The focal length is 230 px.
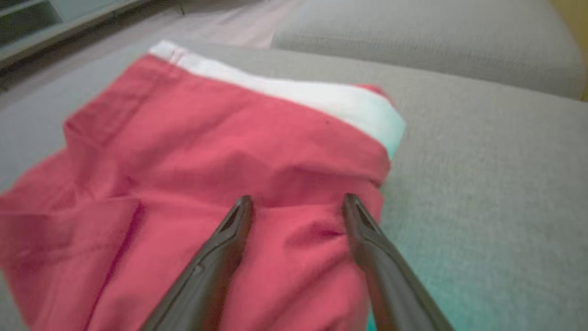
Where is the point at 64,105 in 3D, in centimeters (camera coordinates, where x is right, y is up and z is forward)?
(-26.4, 9.0, 24.8)

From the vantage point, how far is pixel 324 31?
16.20 inches

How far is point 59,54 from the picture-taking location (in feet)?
5.050

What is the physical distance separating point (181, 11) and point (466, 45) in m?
2.215

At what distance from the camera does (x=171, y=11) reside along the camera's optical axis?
182.8cm

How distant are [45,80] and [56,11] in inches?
17.67

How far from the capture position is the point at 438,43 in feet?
1.130

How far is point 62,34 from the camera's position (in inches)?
53.45

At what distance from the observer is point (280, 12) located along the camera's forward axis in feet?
4.925

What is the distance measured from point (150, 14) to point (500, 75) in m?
2.521

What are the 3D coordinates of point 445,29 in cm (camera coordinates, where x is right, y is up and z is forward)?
(23.7, 24.2, 34.3)

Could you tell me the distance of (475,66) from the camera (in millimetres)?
332

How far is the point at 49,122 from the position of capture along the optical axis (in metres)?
0.228

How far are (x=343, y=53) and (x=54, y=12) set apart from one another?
2.009 metres

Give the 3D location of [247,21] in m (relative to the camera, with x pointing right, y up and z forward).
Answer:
(-0.304, 1.056, 1.453)

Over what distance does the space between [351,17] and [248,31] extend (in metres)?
1.185

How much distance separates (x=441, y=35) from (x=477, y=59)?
0.218 feet

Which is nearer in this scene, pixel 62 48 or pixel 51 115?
pixel 51 115

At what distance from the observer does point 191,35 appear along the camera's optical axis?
1.405 meters
